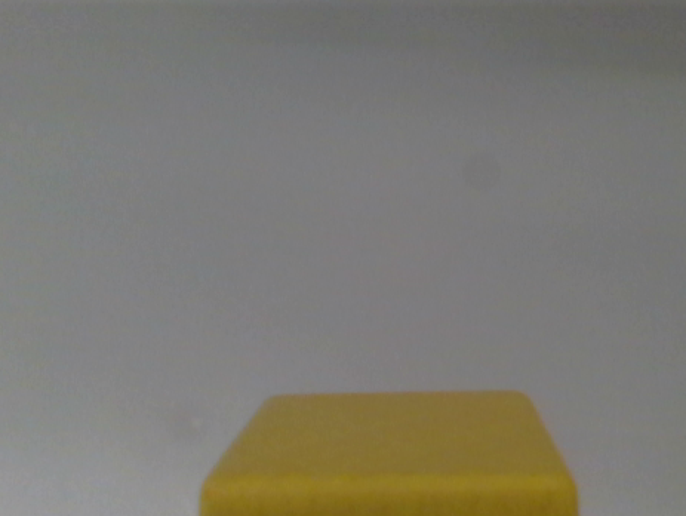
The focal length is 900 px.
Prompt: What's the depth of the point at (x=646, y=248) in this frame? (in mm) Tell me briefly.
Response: 368 millimeters or so.

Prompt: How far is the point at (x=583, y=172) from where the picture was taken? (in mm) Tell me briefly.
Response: Somewhere near 368 millimeters.

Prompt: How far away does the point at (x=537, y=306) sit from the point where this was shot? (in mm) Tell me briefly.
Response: I'd say 375 millimeters.

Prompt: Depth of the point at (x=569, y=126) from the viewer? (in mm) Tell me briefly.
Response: It's roughly 366 millimeters from the lens.

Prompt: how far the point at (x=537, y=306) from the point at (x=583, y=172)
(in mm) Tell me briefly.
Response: 59 millimeters

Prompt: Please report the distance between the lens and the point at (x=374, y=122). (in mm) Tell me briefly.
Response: The depth is 375 millimeters.

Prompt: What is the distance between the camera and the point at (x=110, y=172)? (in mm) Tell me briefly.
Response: The depth is 389 millimeters.

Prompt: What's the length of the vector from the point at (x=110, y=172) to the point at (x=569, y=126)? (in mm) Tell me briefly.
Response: They're about 193 millimeters apart.

